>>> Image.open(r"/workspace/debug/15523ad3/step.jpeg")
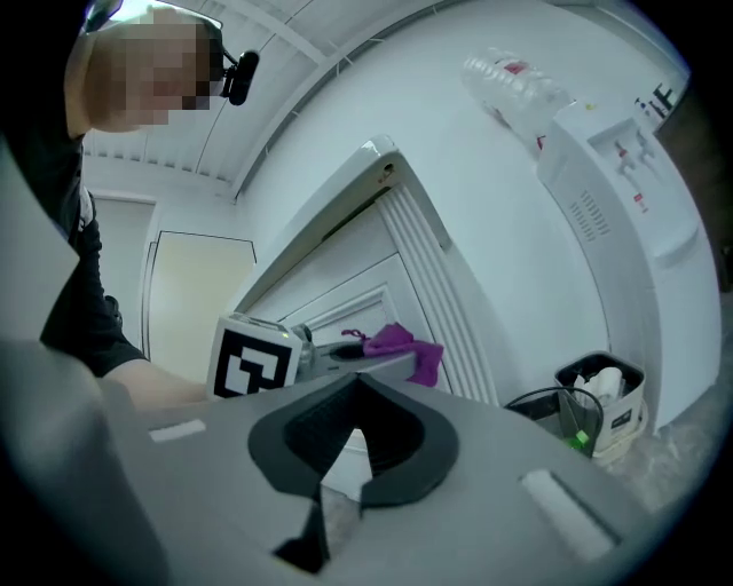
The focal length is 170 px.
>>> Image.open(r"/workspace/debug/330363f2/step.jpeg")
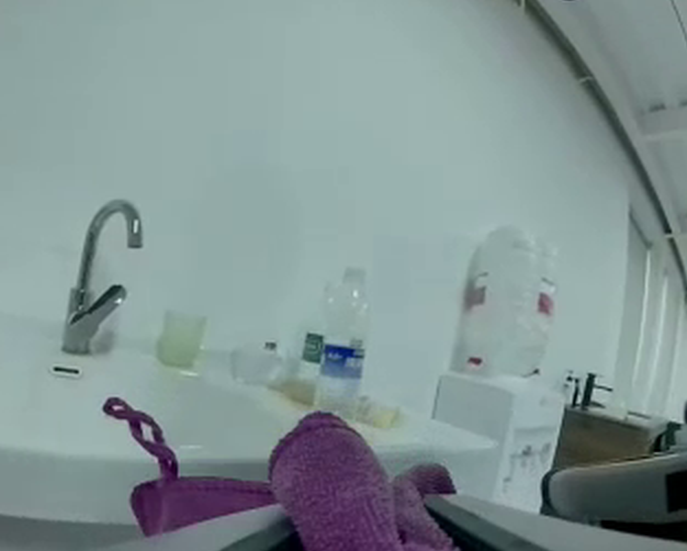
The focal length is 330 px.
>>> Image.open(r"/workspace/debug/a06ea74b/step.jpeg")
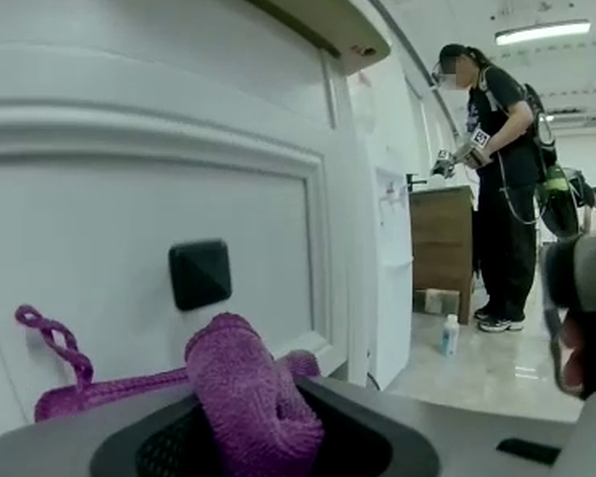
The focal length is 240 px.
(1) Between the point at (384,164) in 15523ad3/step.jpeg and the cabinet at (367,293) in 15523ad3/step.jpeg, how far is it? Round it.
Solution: 18 centimetres
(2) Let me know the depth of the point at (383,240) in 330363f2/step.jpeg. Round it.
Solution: 89 centimetres
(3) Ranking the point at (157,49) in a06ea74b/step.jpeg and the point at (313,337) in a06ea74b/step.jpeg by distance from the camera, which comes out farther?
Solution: the point at (313,337) in a06ea74b/step.jpeg
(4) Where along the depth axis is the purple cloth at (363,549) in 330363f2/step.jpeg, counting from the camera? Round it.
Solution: 6 centimetres
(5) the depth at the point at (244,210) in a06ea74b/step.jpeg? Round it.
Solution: 14 centimetres
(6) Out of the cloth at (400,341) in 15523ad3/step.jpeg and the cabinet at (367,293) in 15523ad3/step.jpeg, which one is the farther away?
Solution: the cabinet
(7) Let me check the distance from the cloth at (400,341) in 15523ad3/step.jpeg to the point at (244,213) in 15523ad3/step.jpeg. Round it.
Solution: 243 centimetres
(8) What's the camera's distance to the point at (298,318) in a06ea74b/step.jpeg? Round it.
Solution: 17 centimetres
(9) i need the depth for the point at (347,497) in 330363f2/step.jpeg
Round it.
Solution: 7 centimetres
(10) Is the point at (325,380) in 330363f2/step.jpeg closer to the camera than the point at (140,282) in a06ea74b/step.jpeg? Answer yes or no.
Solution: no
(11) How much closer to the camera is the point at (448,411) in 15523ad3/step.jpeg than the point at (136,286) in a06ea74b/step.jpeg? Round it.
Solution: 3 centimetres
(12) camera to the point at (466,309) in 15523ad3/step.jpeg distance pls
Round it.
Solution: 18 centimetres
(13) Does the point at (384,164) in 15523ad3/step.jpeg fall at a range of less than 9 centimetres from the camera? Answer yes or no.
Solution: no
